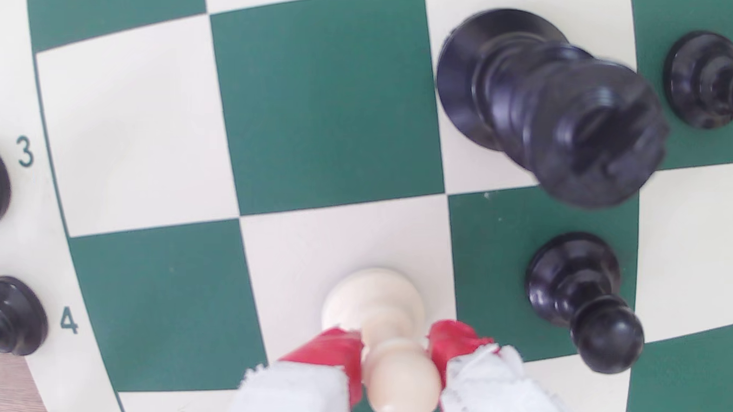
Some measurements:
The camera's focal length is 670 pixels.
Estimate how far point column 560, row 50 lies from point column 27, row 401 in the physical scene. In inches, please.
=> Approximately 5.6 inches.
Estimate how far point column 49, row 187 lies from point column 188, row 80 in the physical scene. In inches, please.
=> Approximately 1.5 inches.
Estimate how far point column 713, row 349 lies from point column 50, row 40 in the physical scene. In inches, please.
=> Approximately 6.1 inches.
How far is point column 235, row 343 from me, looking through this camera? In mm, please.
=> Its depth is about 130 millimeters.
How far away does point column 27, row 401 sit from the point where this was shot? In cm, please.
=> The camera is 13.9 centimeters from point column 27, row 401.
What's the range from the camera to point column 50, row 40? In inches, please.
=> 4.4 inches or so.
